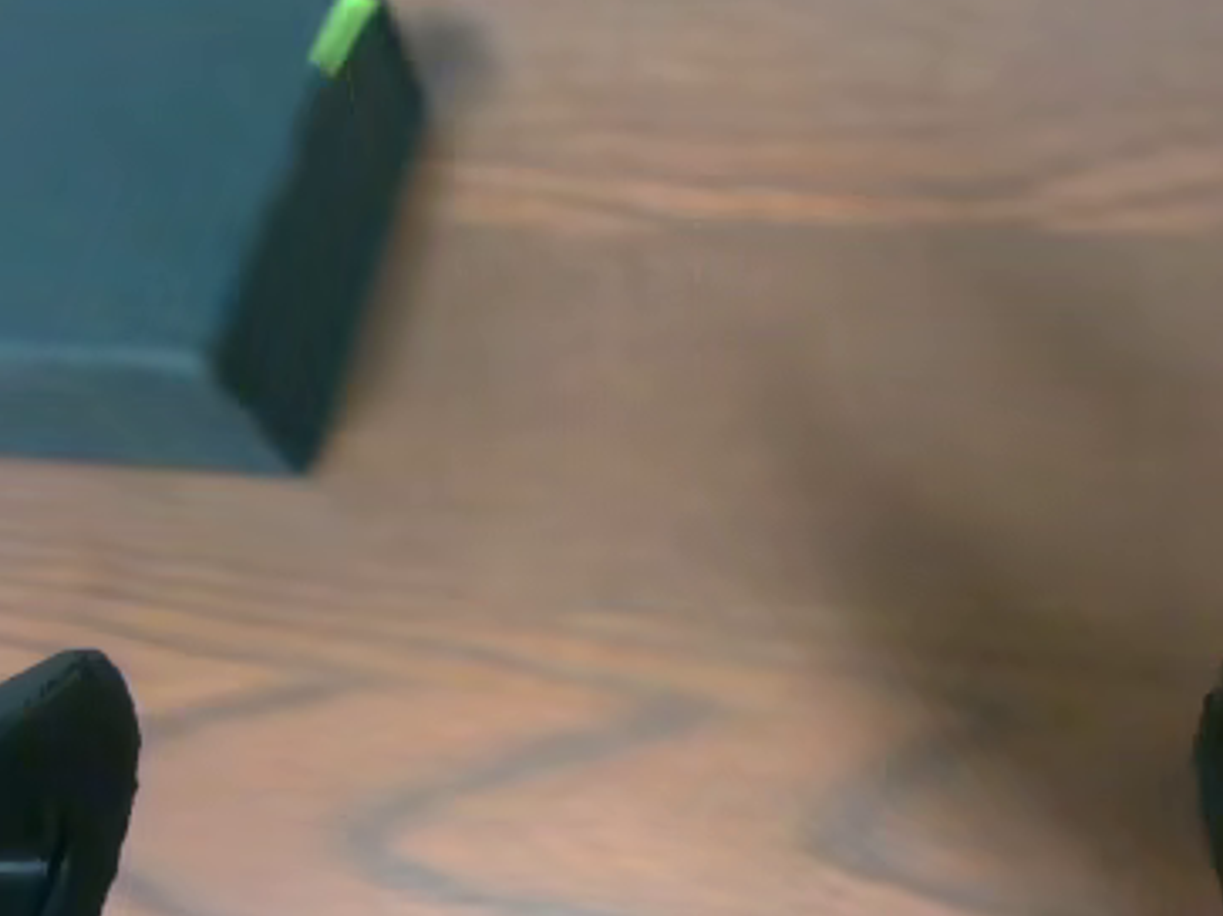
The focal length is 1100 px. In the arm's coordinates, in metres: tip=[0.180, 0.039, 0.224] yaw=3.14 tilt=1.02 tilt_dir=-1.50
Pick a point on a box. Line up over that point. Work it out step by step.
Box: pixel (38, 264)
Going straight down, the gripper lands: below the image
Gap right in the image ~ -0.219 m
Gap up in the image ~ 0.188 m
Image right, in the arm's axes = (cos(yaw), sin(yaw)) = (cos(3.14), sin(3.14)) = (-1.000, 0.002)
Image up, in the arm's axes = (-sin(yaw), cos(yaw)) = (-0.002, -1.000)
Move = gap right * image right + gap up * image up = -0.219 * (-1.000, 0.002) + 0.188 * (-0.002, -1.000) = (0.219, -0.188) m
Goal = tip + move = (0.180, 0.039) + (0.219, -0.188) = (0.399, -0.149) m
Distance to move = sqrt(0.219**2 + (-0.188)**2) = 0.289 m
Lined up to begin with (within 0.02 m)? 0.289 >= 0.02, so no
